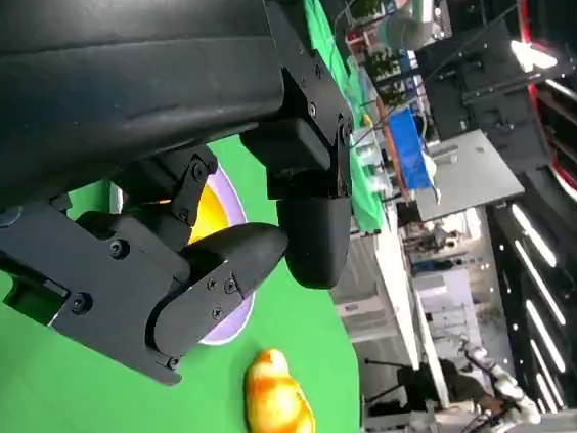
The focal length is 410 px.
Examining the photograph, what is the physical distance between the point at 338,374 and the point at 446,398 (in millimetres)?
2454

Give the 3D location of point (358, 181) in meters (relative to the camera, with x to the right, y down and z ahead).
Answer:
(0.203, -0.101, 1.167)

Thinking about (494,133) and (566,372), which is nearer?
(494,133)

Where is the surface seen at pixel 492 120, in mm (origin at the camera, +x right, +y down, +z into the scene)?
(1131, -535, 2215)

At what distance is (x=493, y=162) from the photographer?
1.53 meters

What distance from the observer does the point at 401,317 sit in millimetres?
1521

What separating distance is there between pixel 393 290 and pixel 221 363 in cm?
118.6

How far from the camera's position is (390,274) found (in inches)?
57.54

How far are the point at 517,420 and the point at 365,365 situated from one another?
1.60 meters

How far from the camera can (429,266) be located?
5113 millimetres

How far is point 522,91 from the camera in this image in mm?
2168

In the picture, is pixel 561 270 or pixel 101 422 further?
pixel 561 270

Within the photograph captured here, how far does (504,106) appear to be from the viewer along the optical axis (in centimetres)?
219.3

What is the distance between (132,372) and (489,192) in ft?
4.65

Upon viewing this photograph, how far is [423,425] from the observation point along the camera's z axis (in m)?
2.71

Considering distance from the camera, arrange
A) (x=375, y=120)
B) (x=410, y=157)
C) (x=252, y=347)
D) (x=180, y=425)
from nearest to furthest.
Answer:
(x=180, y=425) < (x=252, y=347) < (x=410, y=157) < (x=375, y=120)

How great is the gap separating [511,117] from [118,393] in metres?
2.42

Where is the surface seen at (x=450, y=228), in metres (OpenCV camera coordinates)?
(1.992, 0.152, 4.924)

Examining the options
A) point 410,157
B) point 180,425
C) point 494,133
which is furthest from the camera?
point 494,133

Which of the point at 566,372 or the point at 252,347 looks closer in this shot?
the point at 252,347

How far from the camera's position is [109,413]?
249 mm

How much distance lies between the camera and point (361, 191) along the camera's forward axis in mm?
1169

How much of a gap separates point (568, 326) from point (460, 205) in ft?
14.09
